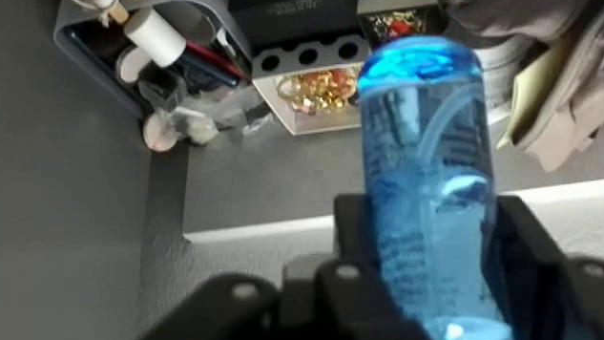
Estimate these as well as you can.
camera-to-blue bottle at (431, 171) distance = 15.4 centimetres
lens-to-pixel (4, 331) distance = 50.8 centimetres
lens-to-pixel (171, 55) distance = 57.8 centimetres
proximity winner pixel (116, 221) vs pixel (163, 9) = pixel (163, 9)
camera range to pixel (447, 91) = 16.1 centimetres
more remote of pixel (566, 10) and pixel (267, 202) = pixel (267, 202)
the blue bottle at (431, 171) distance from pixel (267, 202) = 54.1 centimetres
